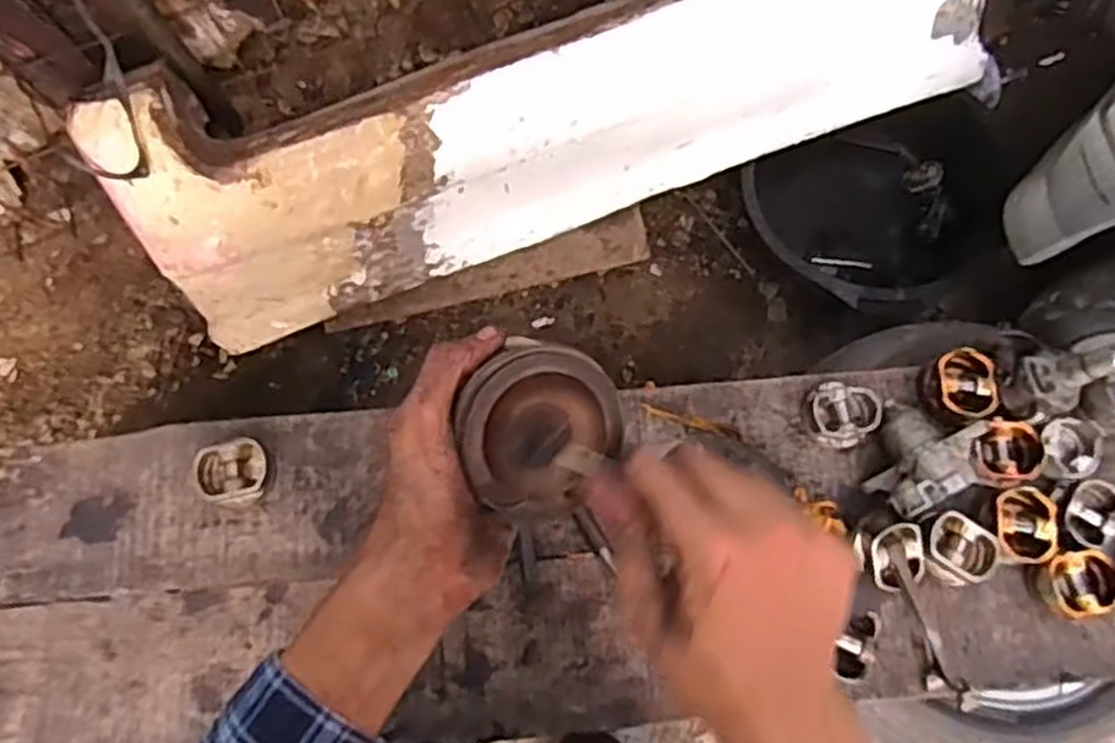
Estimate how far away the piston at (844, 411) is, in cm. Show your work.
Endpoints: (806, 414), (883, 414)
Real size ≈ 8.4 cm
Size in the image = 883 − 806 = 77 px
Focal length ≈ 830 px
Distance = focal length × real size / size in the image = 830 × 8.4 / 77 = 90.5 cm
